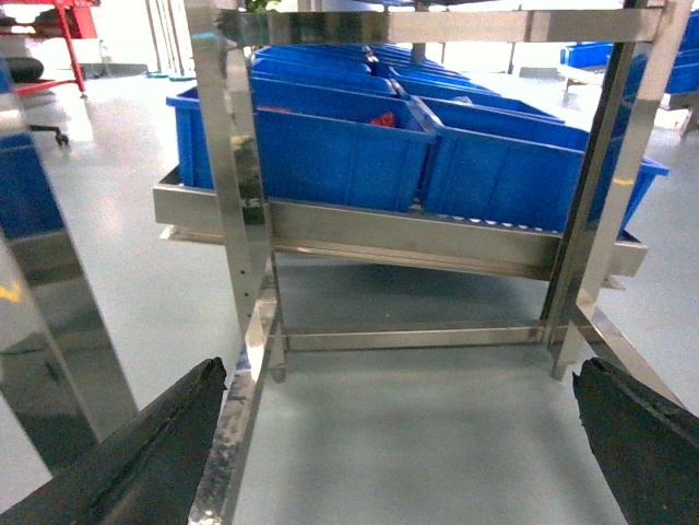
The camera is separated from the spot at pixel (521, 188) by 88.0 cm.
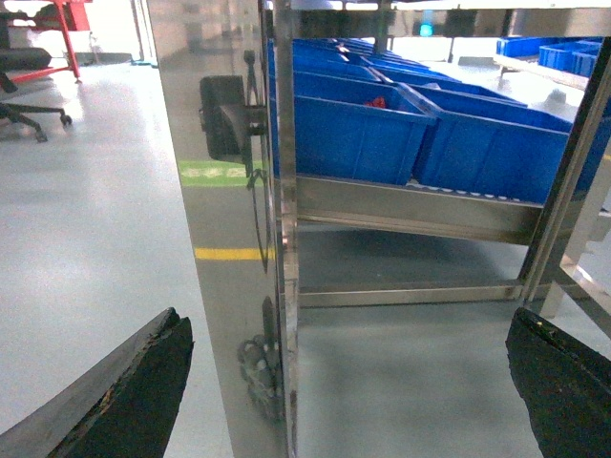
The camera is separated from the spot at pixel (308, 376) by 77.3 cm.
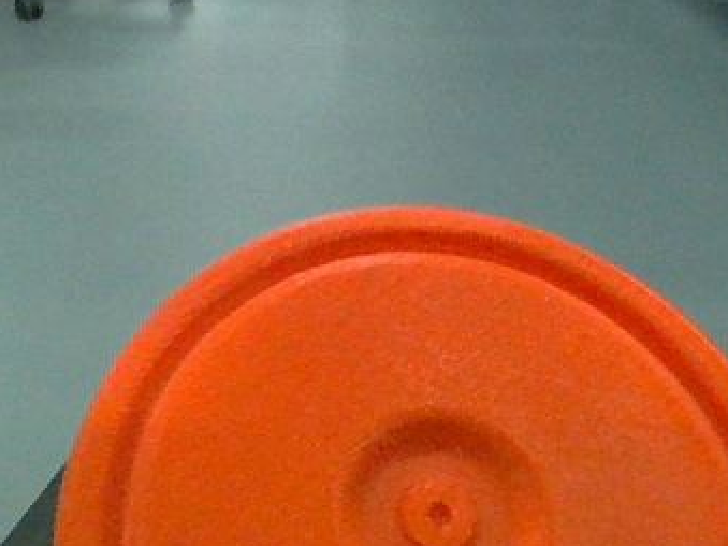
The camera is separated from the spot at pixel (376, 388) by 6.9 cm.
